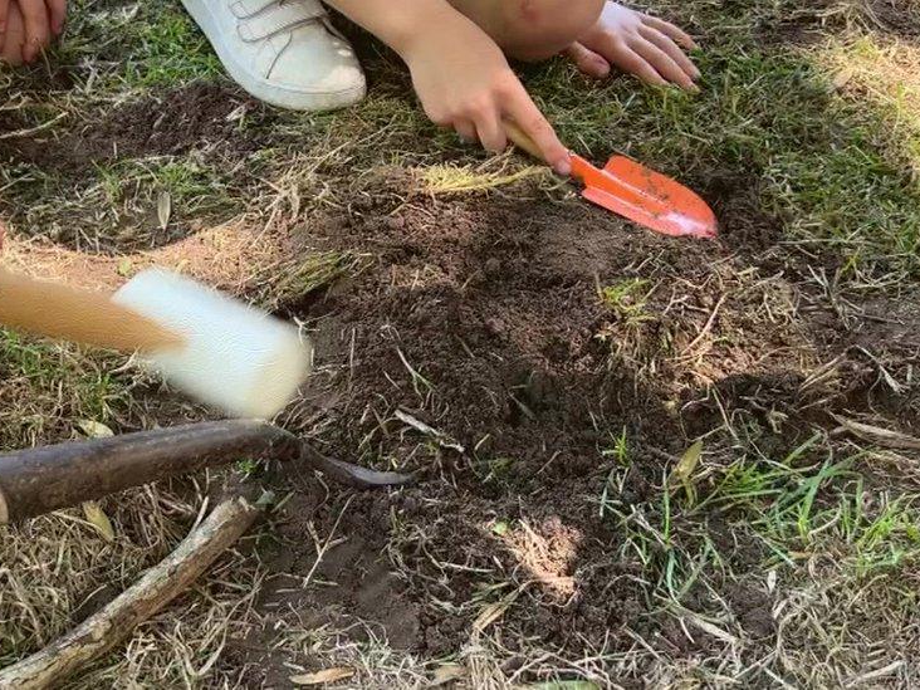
Question: What's the 3D distance the fallen twig at (133, 601) to the orange trowel at (634, 192)? In centimetres, please. Digits only.
Answer: 40.7

